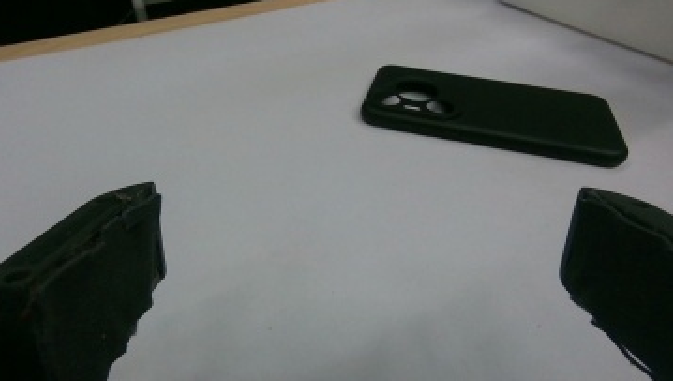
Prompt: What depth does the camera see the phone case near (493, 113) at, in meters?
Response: 0.271

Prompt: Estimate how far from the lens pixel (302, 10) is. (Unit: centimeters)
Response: 43.6

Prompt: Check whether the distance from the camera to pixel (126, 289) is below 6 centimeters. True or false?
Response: false

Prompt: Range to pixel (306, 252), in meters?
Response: 0.193

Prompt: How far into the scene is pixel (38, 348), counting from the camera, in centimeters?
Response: 5.6

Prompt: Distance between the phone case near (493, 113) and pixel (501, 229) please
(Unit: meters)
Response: 0.098

